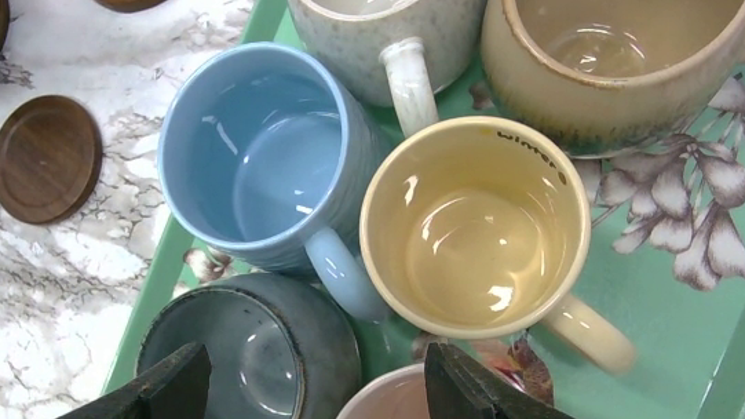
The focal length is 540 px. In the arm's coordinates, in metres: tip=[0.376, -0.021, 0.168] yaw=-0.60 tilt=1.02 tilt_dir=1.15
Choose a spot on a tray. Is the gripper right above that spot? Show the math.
Tray: pixel (711, 353)
Spot straight below the gripper: (401, 351)
Error right in the image ~ 0.148 m
Error up in the image ~ -0.003 m
Image right, in the arm's axes = (cos(yaw), sin(yaw)) = (cos(-0.60), sin(-0.60)) = (0.825, -0.565)
Image up, in the arm's axes = (-sin(yaw), cos(yaw)) = (0.565, 0.825)
Move = error right * image right + error up * image up = 0.148 * (0.825, -0.565) + (-0.003) * (0.565, 0.825) = (0.120, -0.086) m
Goal = tip + move = (0.376, -0.021) + (0.120, -0.086) = (0.496, -0.107) m
Length of the move = sqrt(0.120**2 + (-0.086)**2) = 0.148 m
Lined up (within 0.02 m)? 0.148 >= 0.02, so no
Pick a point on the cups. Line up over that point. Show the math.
Cups: pixel (470, 229)
Spot straight below the gripper: (401, 351)
Error right in the image ~ 0.039 m
Error up in the image ~ 0.062 m
Image right, in the arm's axes = (cos(yaw), sin(yaw)) = (cos(-0.60), sin(-0.60)) = (0.825, -0.565)
Image up, in the arm's axes = (-sin(yaw), cos(yaw)) = (0.565, 0.825)
Move = error right * image right + error up * image up = 0.039 * (0.825, -0.565) + 0.062 * (0.565, 0.825) = (0.067, 0.029) m
Goal = tip + move = (0.376, -0.021) + (0.067, 0.029) = (0.443, 0.008) m
Length of the move = sqrt(0.067**2 + 0.029**2) = 0.073 m
Lined up before moving (within 0.02 m)? 0.073 >= 0.02, so no
